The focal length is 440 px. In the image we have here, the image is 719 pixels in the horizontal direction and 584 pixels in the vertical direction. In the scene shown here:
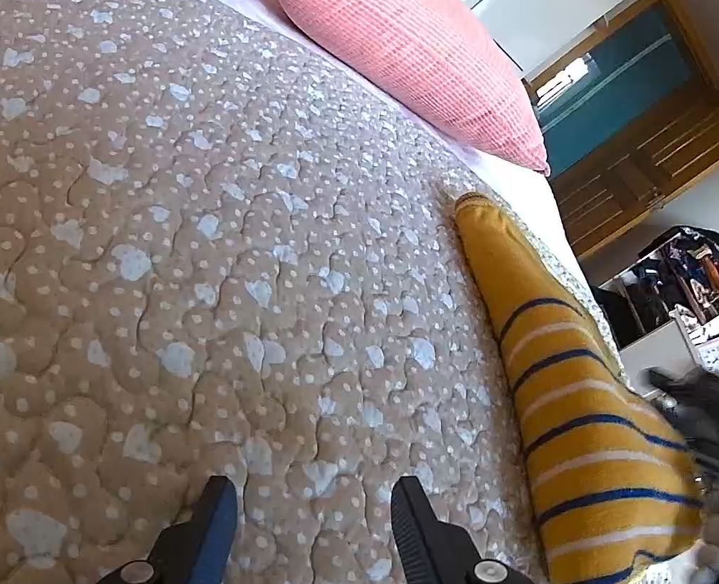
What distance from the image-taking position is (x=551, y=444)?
22.0 centimetres

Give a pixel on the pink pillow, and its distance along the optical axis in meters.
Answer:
(404, 71), 0.464 meters

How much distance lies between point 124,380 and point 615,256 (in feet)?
9.405

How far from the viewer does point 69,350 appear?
10.5 cm

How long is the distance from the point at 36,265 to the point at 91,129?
0.272ft

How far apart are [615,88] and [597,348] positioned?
3.471 metres

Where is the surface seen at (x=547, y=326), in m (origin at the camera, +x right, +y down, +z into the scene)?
(0.121, 0.018, 0.267)

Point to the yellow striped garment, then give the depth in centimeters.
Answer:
(582, 434), 21.2 centimeters

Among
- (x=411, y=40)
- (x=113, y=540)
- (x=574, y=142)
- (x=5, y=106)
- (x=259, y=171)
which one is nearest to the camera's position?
(x=113, y=540)

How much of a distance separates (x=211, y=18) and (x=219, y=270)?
11.55 inches

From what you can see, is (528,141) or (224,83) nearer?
(224,83)

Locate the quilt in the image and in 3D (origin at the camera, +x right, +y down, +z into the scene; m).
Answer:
(68, 292), at (-0.088, -0.004, 0.115)

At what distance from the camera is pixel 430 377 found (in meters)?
0.221

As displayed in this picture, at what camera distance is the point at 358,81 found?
0.462 m

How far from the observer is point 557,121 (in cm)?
302.2

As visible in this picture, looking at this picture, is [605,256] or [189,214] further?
[605,256]

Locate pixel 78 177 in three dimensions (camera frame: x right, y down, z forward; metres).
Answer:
(-0.104, -0.049, 0.141)

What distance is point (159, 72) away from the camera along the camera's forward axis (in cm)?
21.9

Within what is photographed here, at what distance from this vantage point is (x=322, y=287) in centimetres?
20.2

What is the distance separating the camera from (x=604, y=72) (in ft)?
8.694
